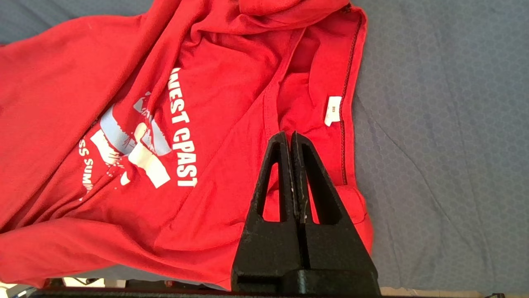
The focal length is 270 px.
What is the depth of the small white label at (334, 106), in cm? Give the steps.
True size ≈ 2.7 cm
Endpoints: (331, 123), (336, 96)
Size in pixels = √((336 − 331)² + (123 − 96)²) = 27 px
Distance from the camera = focal length × true size ÷ size in pixels = 270 × 2.7 ÷ 27 = 27.0 cm
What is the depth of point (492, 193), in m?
0.250
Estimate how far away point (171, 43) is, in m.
0.291
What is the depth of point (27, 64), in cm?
35.5
